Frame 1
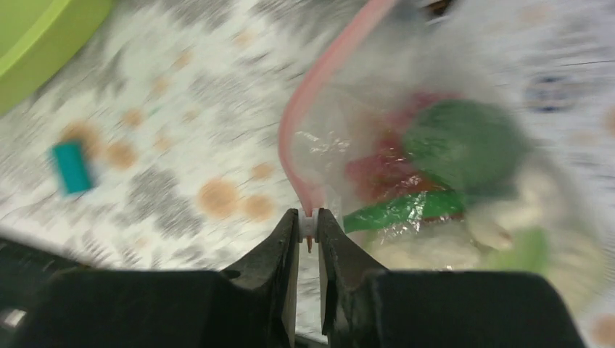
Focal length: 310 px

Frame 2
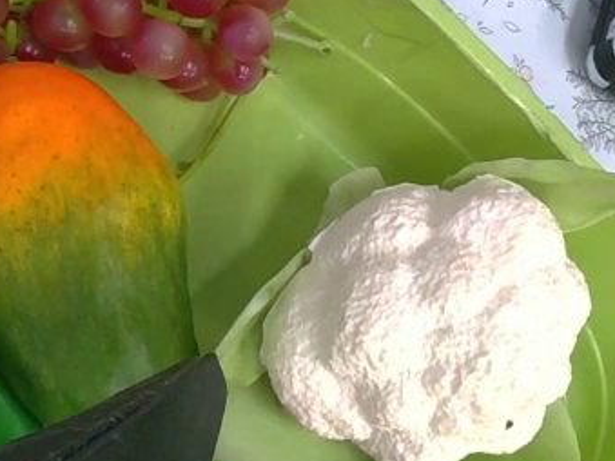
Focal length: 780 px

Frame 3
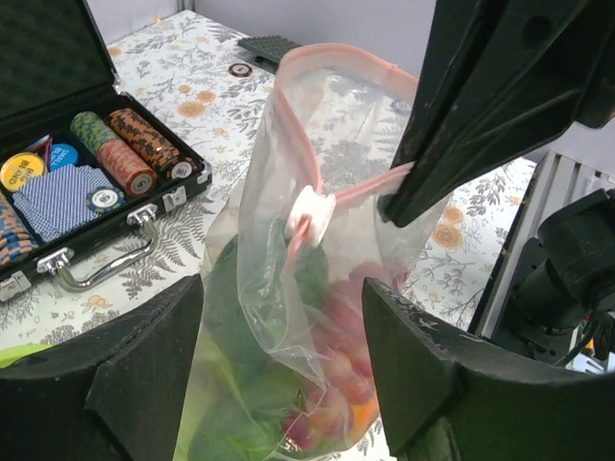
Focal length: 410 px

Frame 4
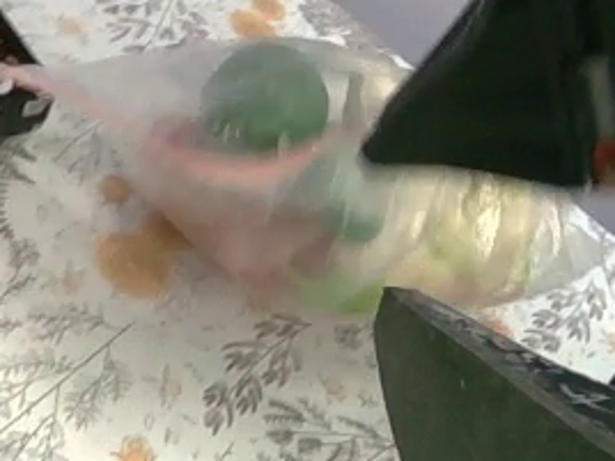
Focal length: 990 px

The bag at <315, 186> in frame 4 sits 16.4 inches from the camera.
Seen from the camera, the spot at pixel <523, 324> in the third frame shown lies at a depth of 17.2 inches.
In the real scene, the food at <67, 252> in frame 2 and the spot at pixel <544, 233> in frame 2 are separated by 5.6 inches, point to point.
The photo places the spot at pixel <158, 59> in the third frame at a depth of 27.1 inches.
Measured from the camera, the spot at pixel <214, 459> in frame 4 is 19.2 inches away.
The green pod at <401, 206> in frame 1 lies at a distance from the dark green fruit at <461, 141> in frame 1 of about 3.6 inches.
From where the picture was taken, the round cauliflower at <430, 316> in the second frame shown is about 9.4 inches away.
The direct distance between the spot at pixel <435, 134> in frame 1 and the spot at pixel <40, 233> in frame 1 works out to 16.4 inches.
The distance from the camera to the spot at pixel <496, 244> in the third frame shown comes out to 20.6 inches.
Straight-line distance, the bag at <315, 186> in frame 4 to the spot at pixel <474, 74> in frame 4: 4.1 inches.
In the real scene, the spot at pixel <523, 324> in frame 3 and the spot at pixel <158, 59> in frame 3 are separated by 26.2 inches, point to point.
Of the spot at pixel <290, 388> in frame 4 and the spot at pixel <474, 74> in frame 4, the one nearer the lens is the spot at pixel <474, 74> in frame 4.
